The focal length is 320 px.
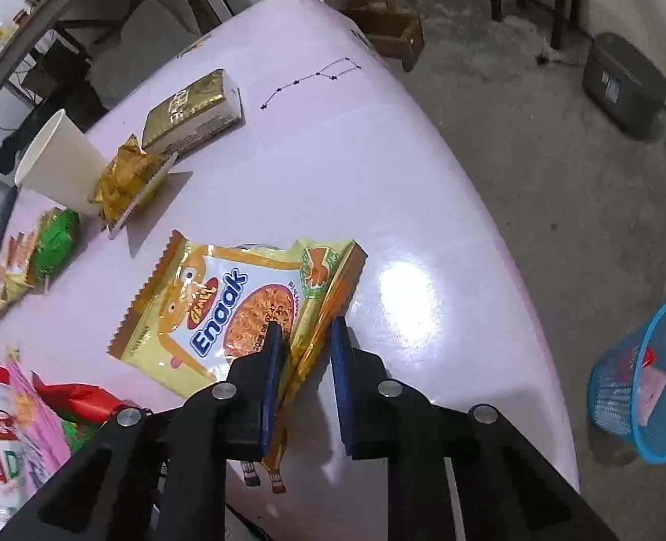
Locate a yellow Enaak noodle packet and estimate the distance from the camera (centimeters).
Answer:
(225, 305), 13.5 centimeters

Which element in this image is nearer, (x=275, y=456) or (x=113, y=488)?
(x=113, y=488)

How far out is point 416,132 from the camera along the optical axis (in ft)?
0.542

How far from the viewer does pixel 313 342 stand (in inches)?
4.64

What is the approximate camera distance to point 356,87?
7.12 inches

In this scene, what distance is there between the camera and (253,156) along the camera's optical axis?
0.585 ft

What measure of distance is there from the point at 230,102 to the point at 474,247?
0.569 ft

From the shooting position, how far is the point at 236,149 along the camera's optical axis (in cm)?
18.5

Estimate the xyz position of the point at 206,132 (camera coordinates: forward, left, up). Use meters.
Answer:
(0.188, 0.085, 0.094)

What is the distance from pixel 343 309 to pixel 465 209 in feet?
0.240

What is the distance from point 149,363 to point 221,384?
89 mm

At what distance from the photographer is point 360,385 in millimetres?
85

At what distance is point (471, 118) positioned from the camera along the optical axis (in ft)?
2.253

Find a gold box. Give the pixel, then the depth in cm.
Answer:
(192, 115), 17.5 cm

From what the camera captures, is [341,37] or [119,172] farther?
[341,37]

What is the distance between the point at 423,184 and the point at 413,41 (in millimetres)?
907

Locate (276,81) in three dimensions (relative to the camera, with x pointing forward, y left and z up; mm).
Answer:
(204, 40, 141)

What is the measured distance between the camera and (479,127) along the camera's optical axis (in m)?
0.674

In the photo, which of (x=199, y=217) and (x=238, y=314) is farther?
(x=199, y=217)

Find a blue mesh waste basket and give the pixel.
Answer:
(655, 381)
